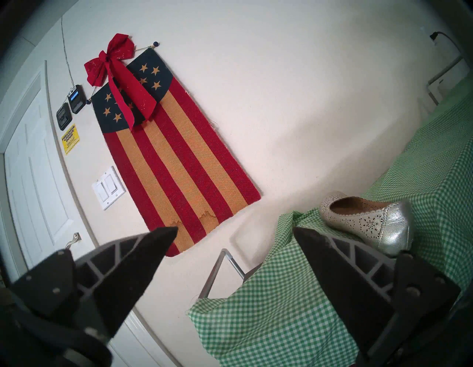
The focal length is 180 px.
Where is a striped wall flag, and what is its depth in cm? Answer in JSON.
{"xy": [184, 181], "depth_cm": 54.7}
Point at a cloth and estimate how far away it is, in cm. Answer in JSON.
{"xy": [294, 329], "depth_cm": 16.0}
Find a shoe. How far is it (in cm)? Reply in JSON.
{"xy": [383, 224], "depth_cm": 19.8}
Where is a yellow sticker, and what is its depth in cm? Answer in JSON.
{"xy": [69, 139], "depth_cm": 64.0}
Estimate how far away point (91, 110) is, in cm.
63.6
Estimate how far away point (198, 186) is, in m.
0.541
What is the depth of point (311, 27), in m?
0.550
